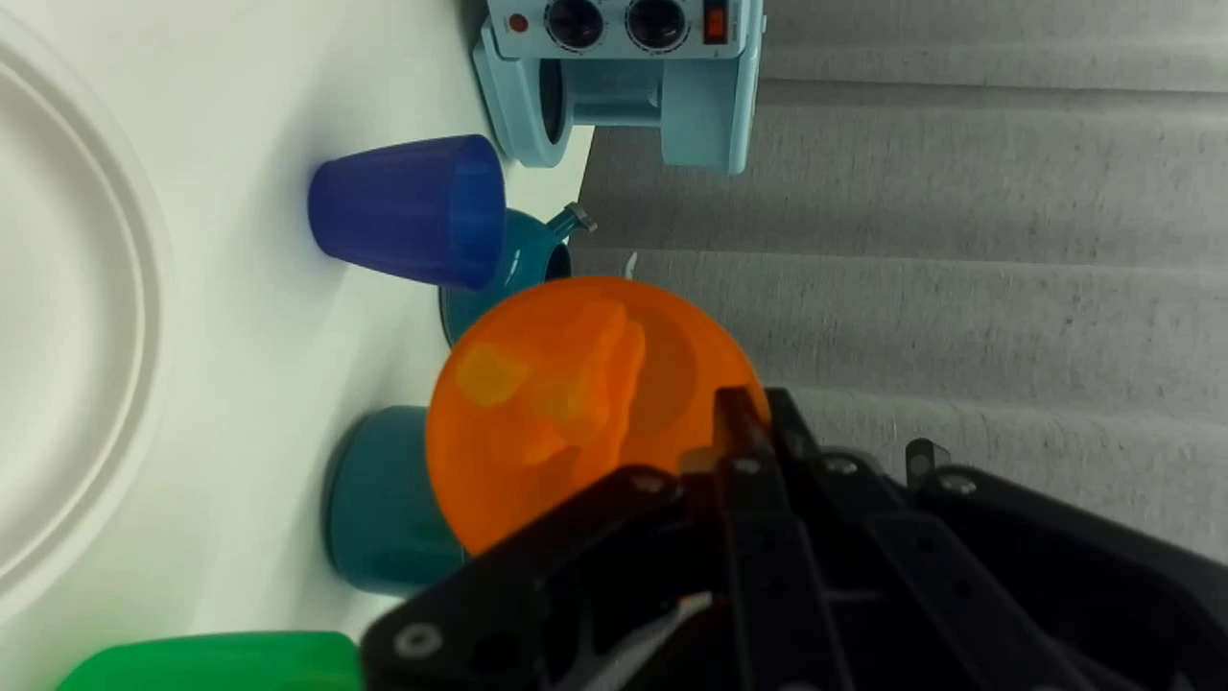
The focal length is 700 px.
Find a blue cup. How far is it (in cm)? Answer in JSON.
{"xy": [407, 204], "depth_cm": 32.7}
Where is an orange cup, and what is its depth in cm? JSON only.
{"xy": [586, 372], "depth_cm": 17.7}
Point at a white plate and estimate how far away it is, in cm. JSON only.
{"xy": [82, 243], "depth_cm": 22.5}
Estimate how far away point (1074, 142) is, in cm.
113.9
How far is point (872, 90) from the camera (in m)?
1.294
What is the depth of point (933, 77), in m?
1.307
